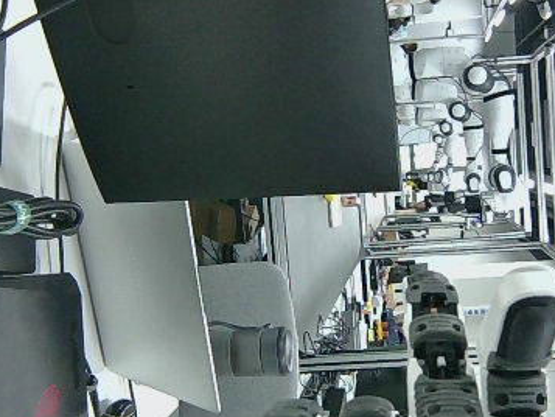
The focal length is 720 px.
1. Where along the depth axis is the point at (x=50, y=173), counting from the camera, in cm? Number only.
88.1
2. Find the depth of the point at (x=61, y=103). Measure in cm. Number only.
93.0
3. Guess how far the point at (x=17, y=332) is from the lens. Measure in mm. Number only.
714
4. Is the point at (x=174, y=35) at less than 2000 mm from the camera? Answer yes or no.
Yes
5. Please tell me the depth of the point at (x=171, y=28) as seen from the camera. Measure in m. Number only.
0.675
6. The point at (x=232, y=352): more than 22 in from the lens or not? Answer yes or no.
Yes
